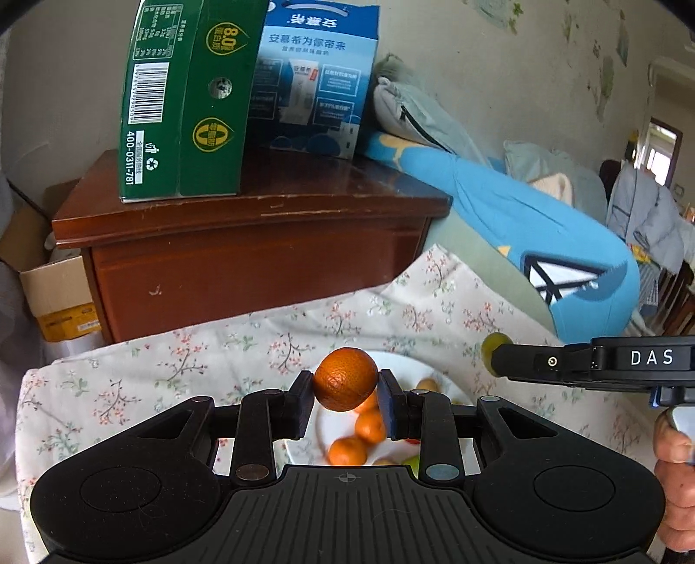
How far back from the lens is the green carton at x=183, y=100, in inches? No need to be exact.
Roughly 8 inches
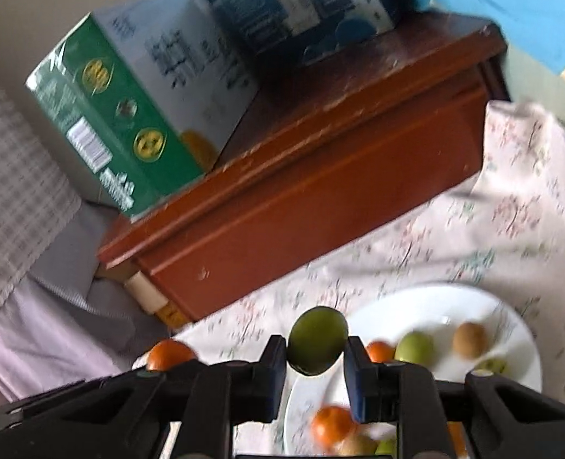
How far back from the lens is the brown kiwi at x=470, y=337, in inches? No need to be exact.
Roughly 10 inches
